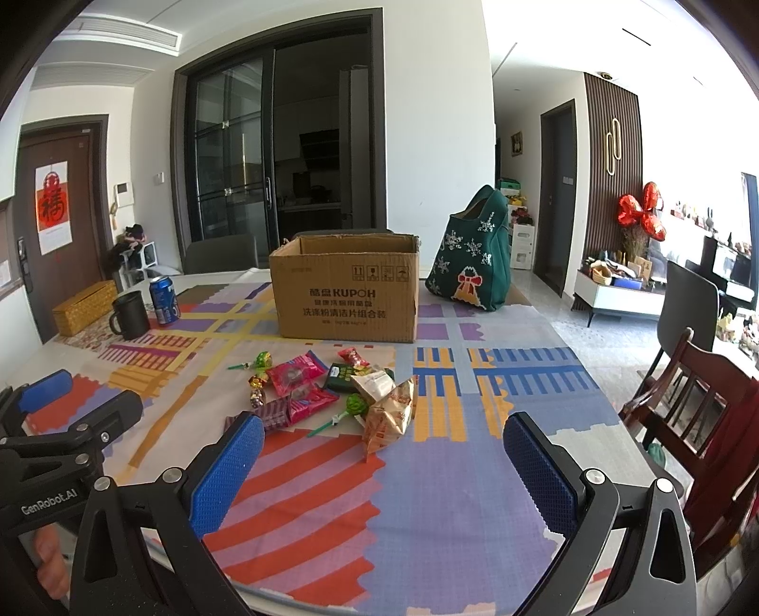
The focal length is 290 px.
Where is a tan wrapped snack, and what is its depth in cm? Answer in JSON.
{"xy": [391, 414], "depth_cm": 26.3}
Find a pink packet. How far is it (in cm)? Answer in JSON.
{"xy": [295, 373], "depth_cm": 36.9}
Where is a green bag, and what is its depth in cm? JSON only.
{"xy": [474, 256], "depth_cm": 54.4}
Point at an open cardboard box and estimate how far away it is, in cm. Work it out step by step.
Position in the image: (346, 296)
Edge pixels: (271, 283), (418, 286)
Apparent size = sqrt((418 - 271)^2 + (286 - 283)^2) = 147 px
Physical size: about 22.9 cm
Depth = focal length * physical size / apparent size = 290 * 22.9 / 147 = 45.2 cm
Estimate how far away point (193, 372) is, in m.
0.396
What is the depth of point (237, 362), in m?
0.423
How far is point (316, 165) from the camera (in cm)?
332.8
